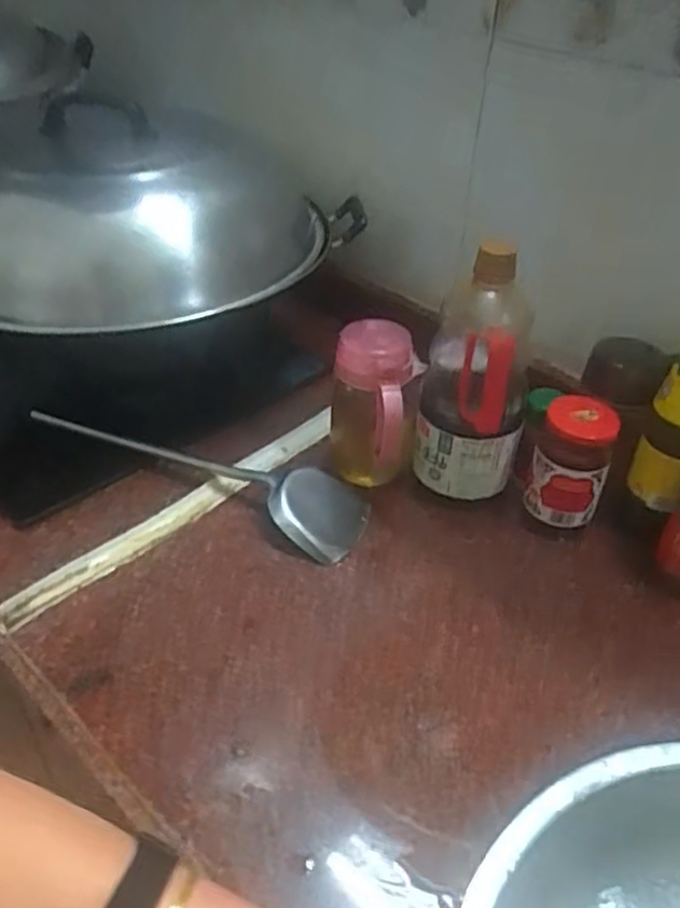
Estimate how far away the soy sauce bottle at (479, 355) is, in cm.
68.4
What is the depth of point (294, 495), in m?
0.714
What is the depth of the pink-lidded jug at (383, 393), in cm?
70.8
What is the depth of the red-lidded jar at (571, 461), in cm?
68.8
